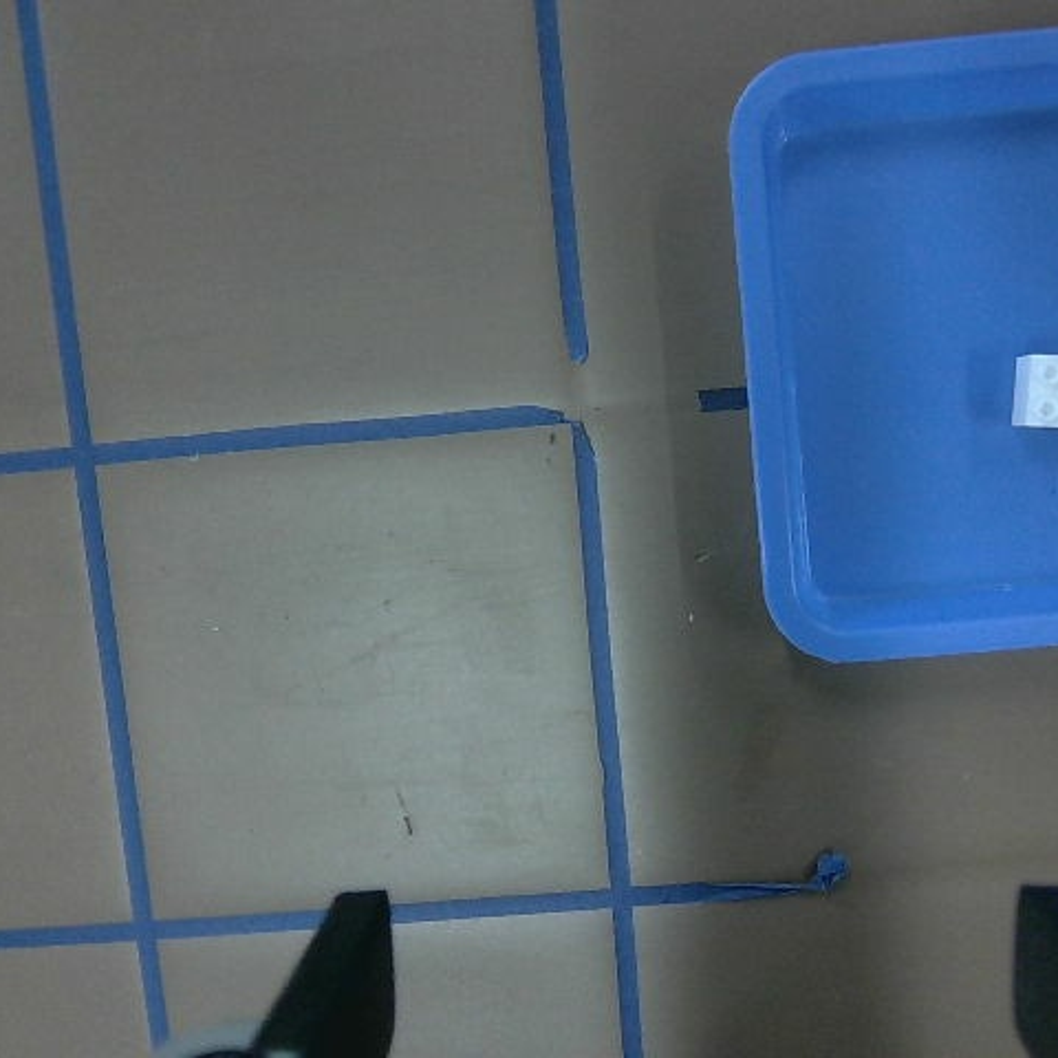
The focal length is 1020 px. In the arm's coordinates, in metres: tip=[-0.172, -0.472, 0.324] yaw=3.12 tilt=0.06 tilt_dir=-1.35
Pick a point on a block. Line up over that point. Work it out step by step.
Block: at (1056, 386)
Going straight down, the gripper lands at: (671, 615)
Gap right in the picture ≈ 0.173 m
Gap up in the picture ≈ 0.104 m
Picture right, in the arm's axes = (cos(yaw), sin(yaw)) = (cos(3.12), sin(3.12)) = (-1.000, 0.022)
Picture up, in the arm's axes = (-sin(yaw), cos(yaw)) = (-0.022, -1.000)
Move = gap right × picture right + gap up × picture up = 0.173 × (-1.000, 0.022) + 0.104 × (-0.022, -1.000) = (-0.175, -0.100) m
Goal = tip + move = (-0.172, -0.472) + (-0.175, -0.100) = (-0.347, -0.572) m
Distance to move = √((-0.175)² + (-0.100)²) = 0.202 m
Already lined up (within 0.02 m)? 0.202 ≥ 0.02, so no
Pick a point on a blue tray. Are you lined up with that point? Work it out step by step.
Blue tray: at (959, 208)
Going straight down, the gripper lands at: (671, 615)
Gap right in the picture ≈ 0.136 m
Gap up in the picture ≈ 0.188 m
Picture right, in the arm's axes = (cos(yaw), sin(yaw)) = (cos(3.12), sin(3.12)) = (-1.000, 0.022)
Picture up, in the arm's axes = (-sin(yaw), cos(yaw)) = (-0.022, -1.000)
Move = gap right × picture right + gap up × picture up = 0.136 × (-1.000, 0.022) + 0.188 × (-0.022, -1.000) = (-0.140, -0.185) m
Goal = tip + move = (-0.172, -0.472) + (-0.140, -0.185) = (-0.312, -0.657) m
Distance to move = √((-0.140)² + (-0.185)²) = 0.232 m
Lined up (within 0.02 m)? 0.232 ≥ 0.02, so no
